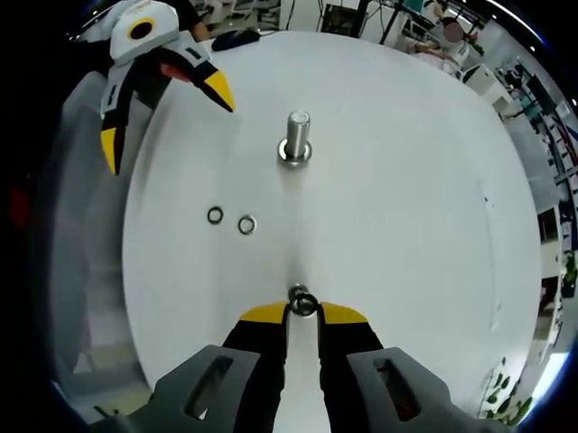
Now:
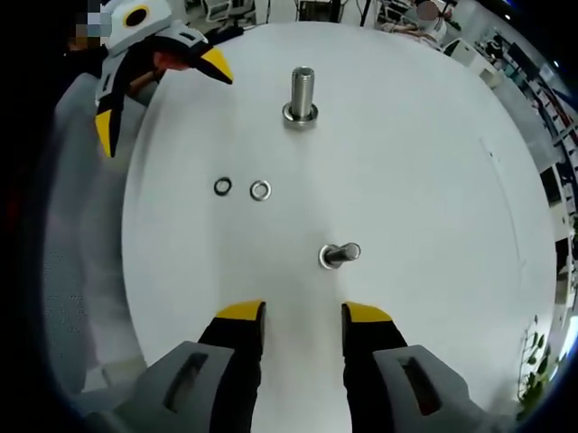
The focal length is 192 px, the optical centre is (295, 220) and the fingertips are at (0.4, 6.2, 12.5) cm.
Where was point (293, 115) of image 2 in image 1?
[286, 154]
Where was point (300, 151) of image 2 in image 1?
[290, 189]
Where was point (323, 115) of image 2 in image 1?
[317, 152]
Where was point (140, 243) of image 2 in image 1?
[140, 254]
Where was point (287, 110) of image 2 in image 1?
[282, 147]
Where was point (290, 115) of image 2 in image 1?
[284, 154]
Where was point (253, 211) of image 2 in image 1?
[239, 243]
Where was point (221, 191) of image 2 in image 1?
[213, 220]
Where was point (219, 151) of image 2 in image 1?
[217, 178]
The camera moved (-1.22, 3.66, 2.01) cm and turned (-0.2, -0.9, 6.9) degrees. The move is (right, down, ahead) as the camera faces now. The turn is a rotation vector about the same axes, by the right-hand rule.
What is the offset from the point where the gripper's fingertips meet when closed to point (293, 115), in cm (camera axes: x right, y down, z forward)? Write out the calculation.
Match in image 1: (286, 154)
Lens distortion: too large to triangulate
Estimated depth ≈ 17.3 cm
Right of the camera ≈ -0.2 cm
Down from the camera ≈ -10.6 cm
From the fingertips = (right, down, depth) − fingertips = (-0.2, -10.6, 17.3) − (0.4, 6.2, 12.5) = (-0.6, -16.8, 4.8) cm
Between the fingers? no
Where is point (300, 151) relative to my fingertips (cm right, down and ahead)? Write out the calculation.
Match in image 1: (290, 189)
Lens distortion: too large to triangulate
Estimated depth ≈ 18.0 cm
Right of the camera ≈ 0.5 cm
Down from the camera ≈ -6.9 cm
From the fingertips = (right, down, depth) − fingertips = (0.5, -6.9, 18.0) − (0.4, 6.2, 12.5) = (0.1, -13.1, 5.5) cm
Between the fingers? no
